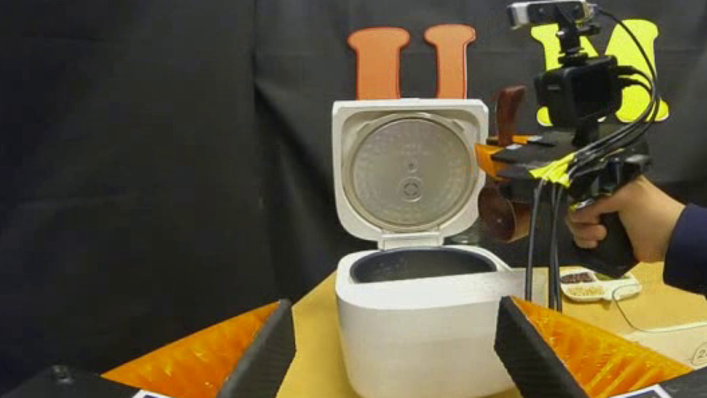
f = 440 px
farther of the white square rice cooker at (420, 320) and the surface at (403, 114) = the surface at (403, 114)
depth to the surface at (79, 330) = 0.699 m
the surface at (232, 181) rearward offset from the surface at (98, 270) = 0.272 m
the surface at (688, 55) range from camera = 0.748 m
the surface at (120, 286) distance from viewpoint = 0.783 m
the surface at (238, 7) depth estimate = 0.961 m
